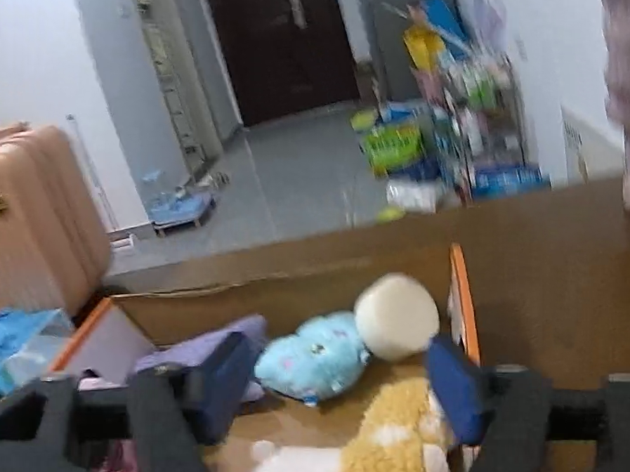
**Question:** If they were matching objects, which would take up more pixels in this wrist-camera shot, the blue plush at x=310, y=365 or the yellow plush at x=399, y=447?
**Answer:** the yellow plush

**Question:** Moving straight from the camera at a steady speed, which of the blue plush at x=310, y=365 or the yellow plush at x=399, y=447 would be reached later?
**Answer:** the blue plush

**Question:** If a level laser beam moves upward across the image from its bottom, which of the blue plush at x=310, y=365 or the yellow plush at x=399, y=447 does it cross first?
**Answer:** the yellow plush

